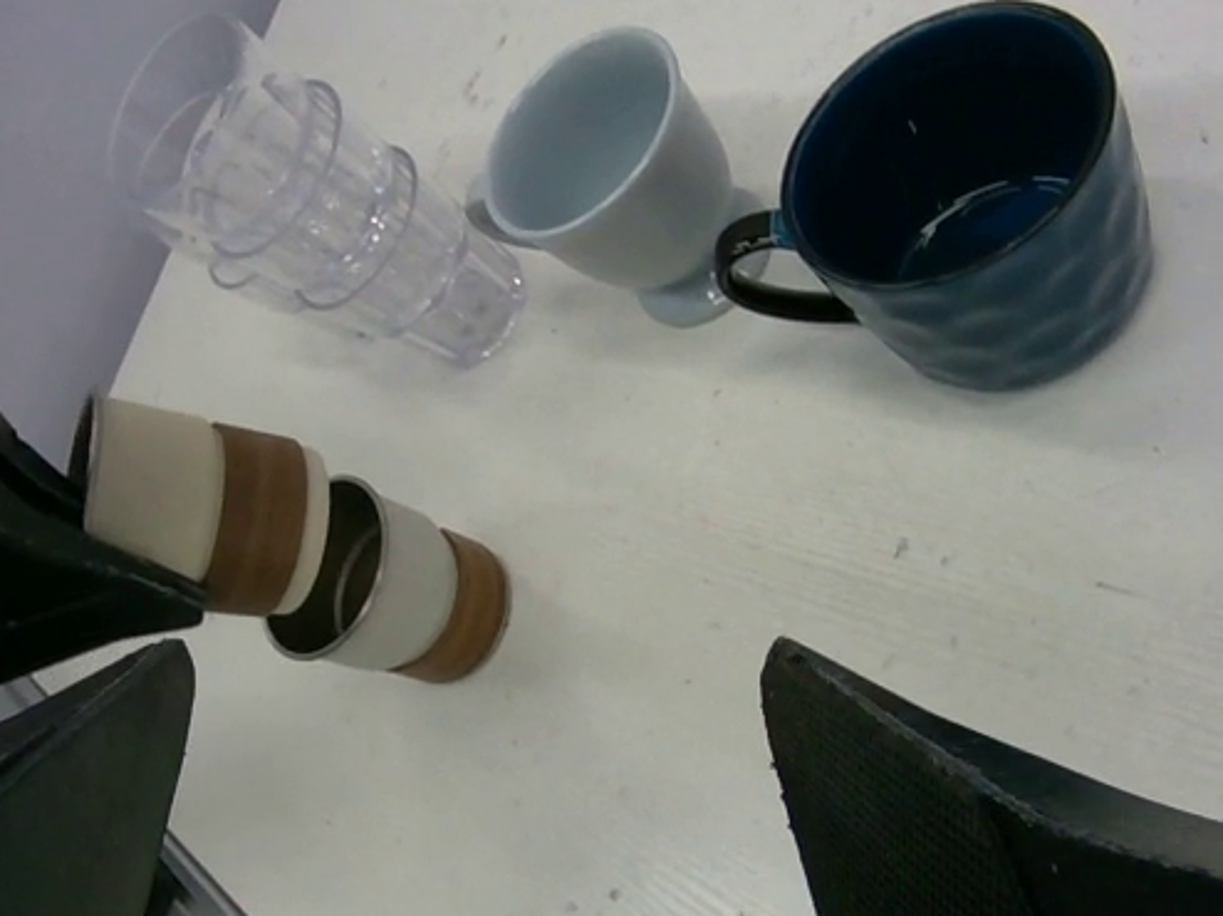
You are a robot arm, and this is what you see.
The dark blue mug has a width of 106 millimetres.
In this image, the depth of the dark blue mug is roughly 332 millimetres.
